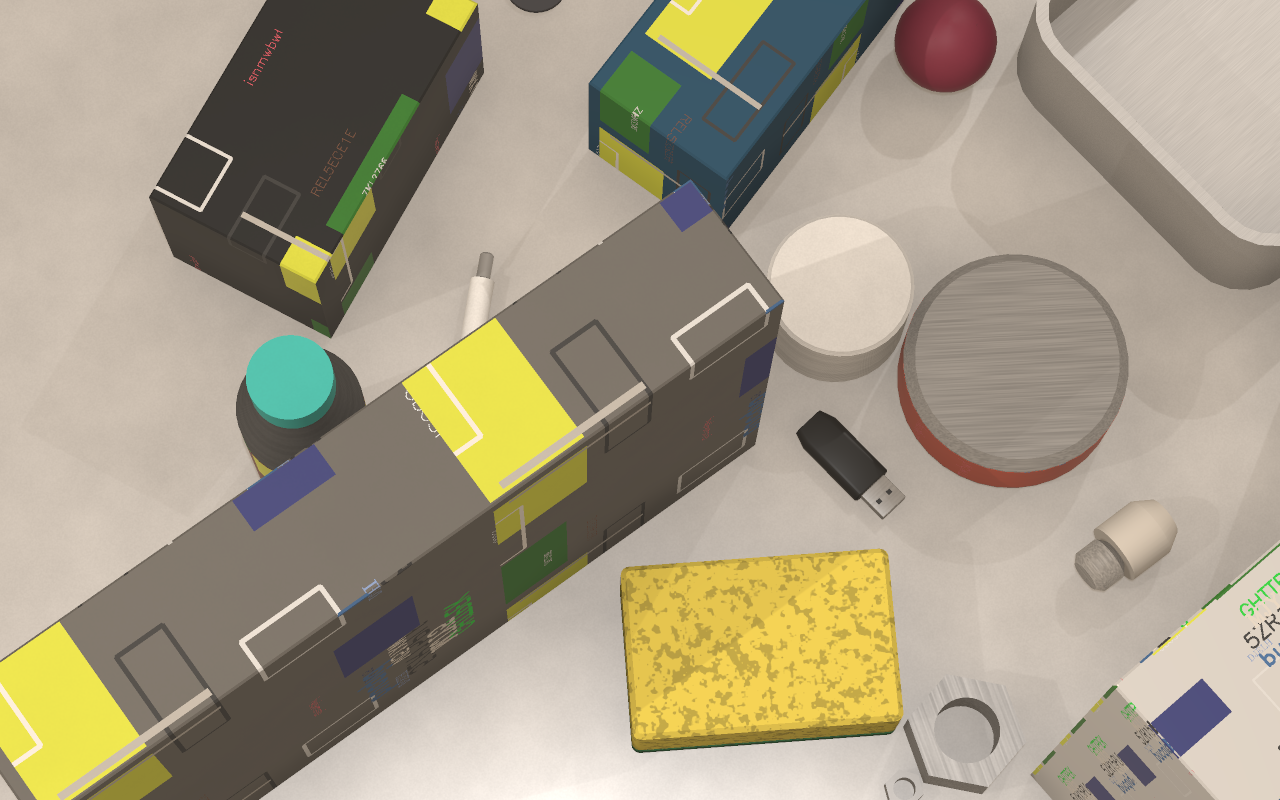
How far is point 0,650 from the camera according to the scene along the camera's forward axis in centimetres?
125.3

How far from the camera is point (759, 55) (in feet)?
4.05

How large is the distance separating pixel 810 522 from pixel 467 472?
23.8 centimetres

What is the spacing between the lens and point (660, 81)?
1.23m

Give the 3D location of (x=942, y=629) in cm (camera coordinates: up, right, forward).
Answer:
(-8.7, 11.4, 126.0)

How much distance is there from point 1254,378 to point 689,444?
0.24m

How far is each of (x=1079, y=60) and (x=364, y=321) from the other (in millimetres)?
300

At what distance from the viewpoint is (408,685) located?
1.24 metres

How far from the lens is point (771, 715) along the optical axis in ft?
3.99

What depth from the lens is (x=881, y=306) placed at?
1.25 m

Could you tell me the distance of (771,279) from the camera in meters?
1.25

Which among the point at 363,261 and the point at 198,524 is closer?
the point at 198,524

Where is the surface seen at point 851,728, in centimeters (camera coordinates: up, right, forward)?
(-12.1, 7.8, 122.6)

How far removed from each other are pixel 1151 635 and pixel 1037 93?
0.22m

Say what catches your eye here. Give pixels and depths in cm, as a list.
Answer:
- can (1012, 370): 124.9 cm
- ball (945, 43): 127.8 cm

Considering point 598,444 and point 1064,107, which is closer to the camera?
point 598,444

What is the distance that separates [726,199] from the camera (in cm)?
124.9
